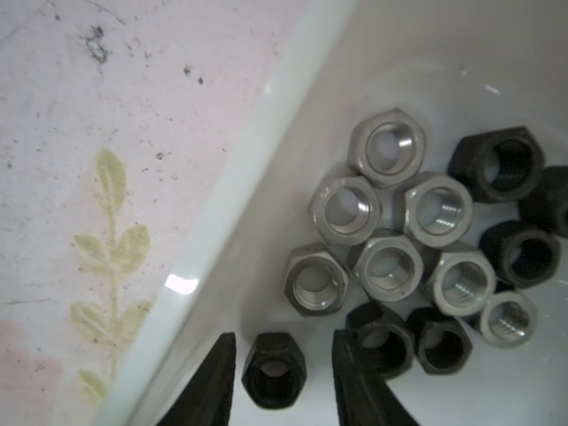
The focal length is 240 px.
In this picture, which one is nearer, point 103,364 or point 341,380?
point 341,380

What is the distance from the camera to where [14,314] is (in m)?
0.111

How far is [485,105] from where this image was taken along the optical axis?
0.307 ft

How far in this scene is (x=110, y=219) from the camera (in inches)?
4.11

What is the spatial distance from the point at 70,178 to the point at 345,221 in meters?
0.120

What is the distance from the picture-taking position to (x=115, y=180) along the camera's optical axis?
0.102 metres

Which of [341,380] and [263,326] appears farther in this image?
[263,326]

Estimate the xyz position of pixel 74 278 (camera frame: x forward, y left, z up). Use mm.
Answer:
(108, 96, -28)

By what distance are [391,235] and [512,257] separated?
0.052m

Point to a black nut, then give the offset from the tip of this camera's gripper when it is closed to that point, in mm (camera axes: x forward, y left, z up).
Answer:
[274,369], offset (9, 4, -14)

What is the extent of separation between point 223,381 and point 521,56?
0.154 m

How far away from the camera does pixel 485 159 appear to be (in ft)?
0.303

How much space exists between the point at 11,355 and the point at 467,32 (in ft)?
0.786

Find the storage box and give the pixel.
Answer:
(224, 206)

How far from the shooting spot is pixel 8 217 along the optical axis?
4.15 inches

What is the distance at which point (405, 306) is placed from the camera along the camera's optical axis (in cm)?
10.4

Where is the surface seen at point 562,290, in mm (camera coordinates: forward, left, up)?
(102, -118, -30)

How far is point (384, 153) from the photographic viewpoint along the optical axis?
0.316 feet
